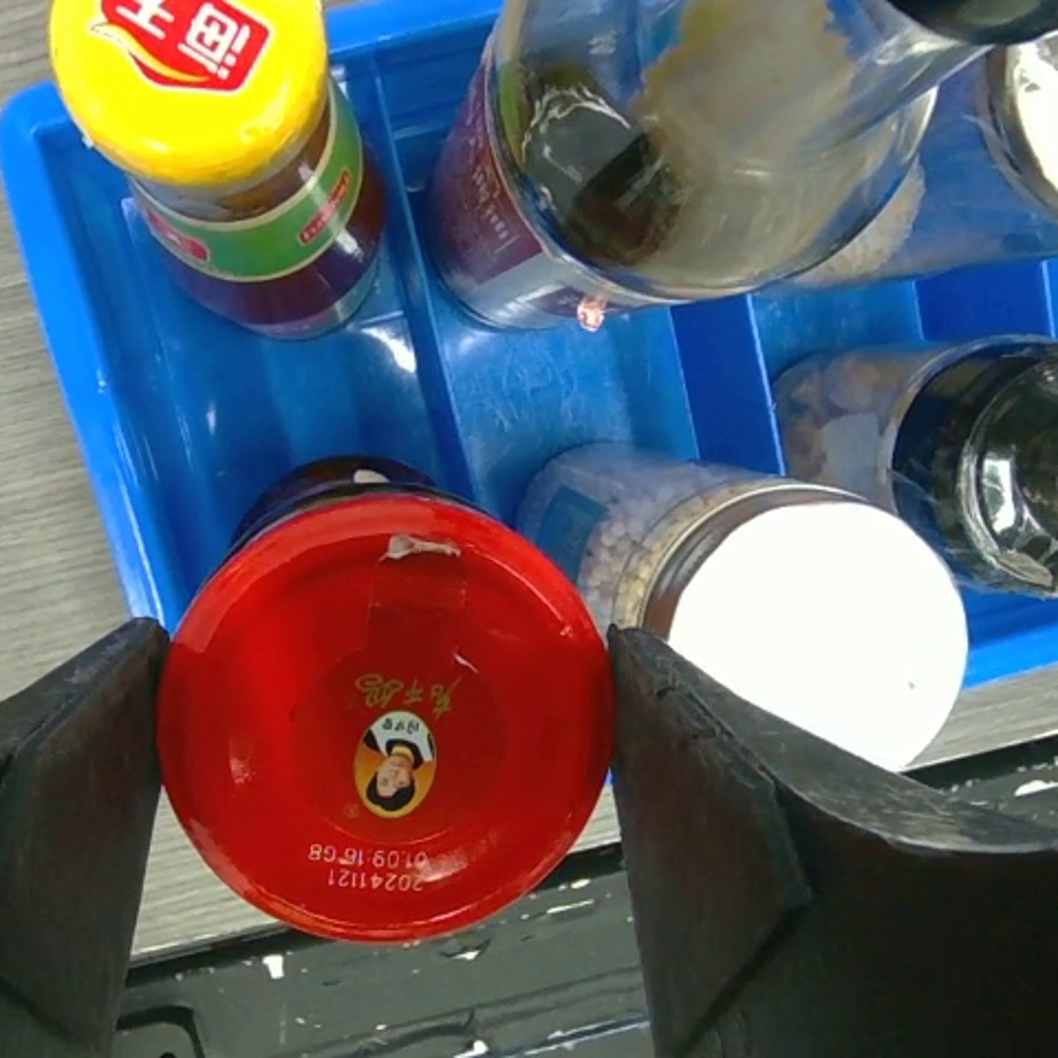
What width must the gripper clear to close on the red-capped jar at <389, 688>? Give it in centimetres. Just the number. 6.4
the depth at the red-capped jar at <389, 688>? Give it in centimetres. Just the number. 13.3
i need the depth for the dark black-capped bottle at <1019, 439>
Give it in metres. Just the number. 0.207
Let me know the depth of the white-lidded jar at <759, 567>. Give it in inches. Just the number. 6.6
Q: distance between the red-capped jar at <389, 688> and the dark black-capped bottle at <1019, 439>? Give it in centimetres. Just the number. 16.1
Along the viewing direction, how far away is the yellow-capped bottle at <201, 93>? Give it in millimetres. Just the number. 111
